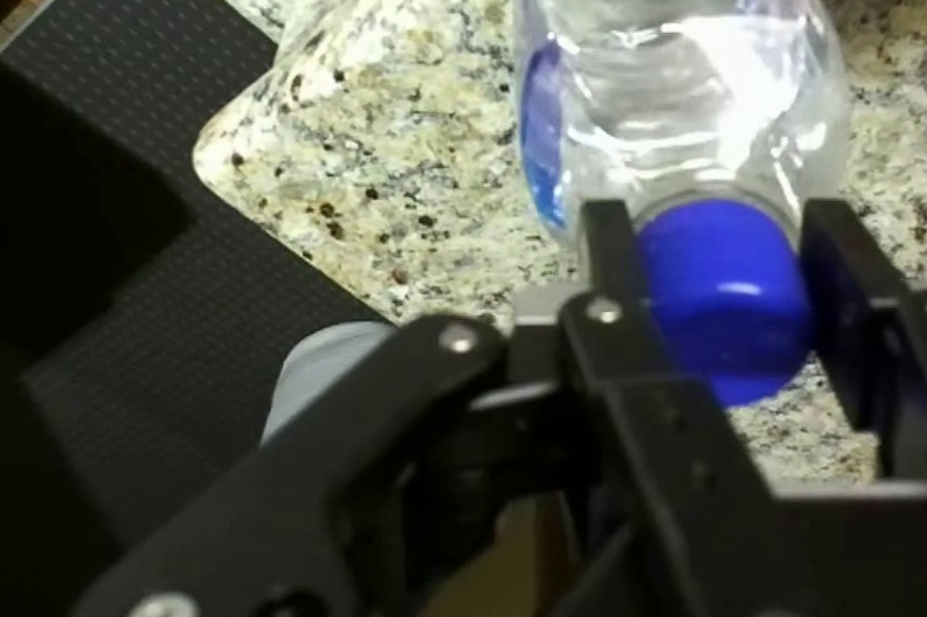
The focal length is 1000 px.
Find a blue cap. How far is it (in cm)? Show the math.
Pixel: (716, 252)
Edges: (700, 200), (757, 399)
Apparent span = √((757 − 700)² + (399 − 200)²) = 207 px
Actual span ≈ 3.4 cm
Distance = focal length × actual span / apparent span = 1000 × 3.4 / 207 = 16.4 cm
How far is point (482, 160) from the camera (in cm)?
38.5
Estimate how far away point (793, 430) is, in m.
0.50
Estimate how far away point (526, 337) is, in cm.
13.2
